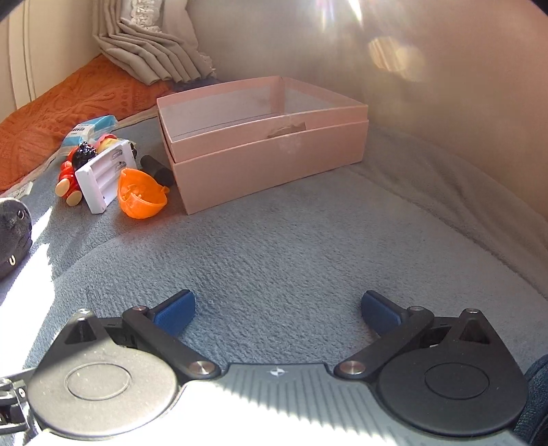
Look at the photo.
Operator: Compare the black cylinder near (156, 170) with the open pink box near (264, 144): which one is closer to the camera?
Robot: The open pink box.
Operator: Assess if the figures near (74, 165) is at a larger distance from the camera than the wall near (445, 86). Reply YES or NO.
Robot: NO.
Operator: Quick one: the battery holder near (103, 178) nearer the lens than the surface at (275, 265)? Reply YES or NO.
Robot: NO.
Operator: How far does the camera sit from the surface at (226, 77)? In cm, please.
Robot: 53.9cm.
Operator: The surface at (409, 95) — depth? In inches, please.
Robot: 11.0in.
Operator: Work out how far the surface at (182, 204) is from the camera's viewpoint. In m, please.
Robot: 0.220m.
